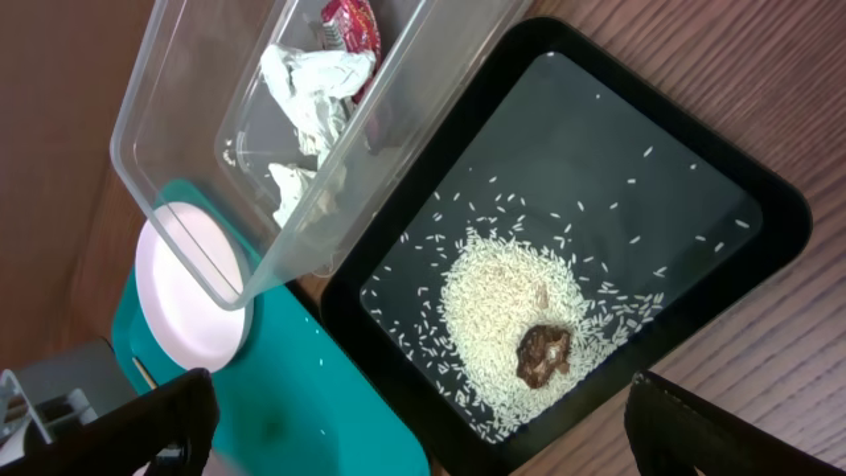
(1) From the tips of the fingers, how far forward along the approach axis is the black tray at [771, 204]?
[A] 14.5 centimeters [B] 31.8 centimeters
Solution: A
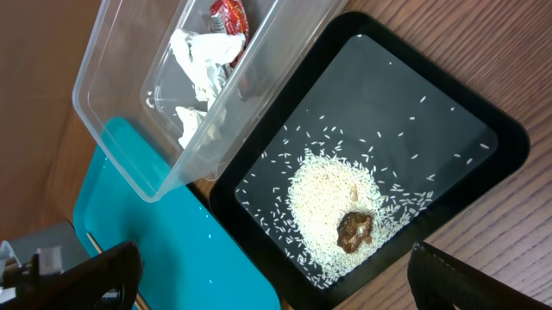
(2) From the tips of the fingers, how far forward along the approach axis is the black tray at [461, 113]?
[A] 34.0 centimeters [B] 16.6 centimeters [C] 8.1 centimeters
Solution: B
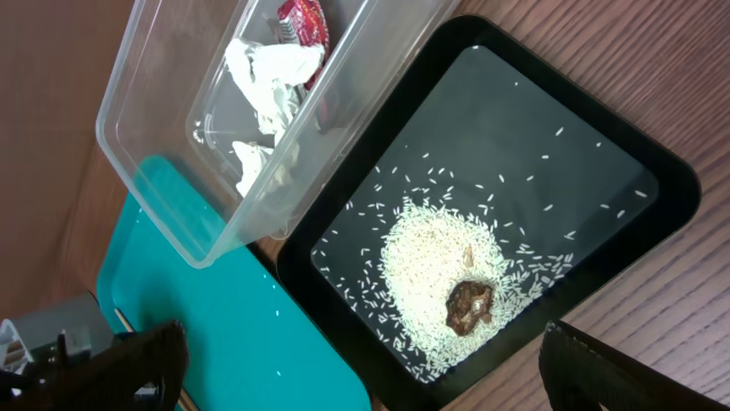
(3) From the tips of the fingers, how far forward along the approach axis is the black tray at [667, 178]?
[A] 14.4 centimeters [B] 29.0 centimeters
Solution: A
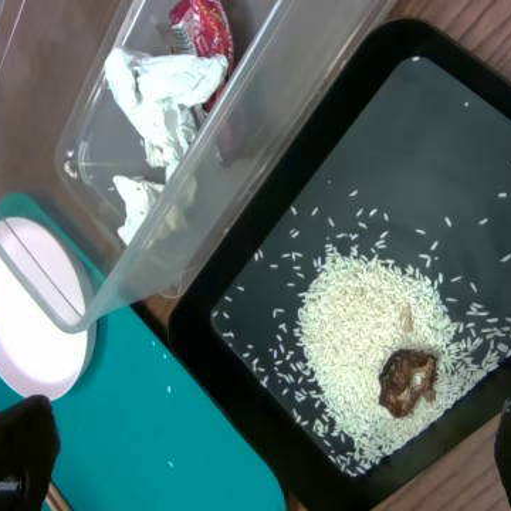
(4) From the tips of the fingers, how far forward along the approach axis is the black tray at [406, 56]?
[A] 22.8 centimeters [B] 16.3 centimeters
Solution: A
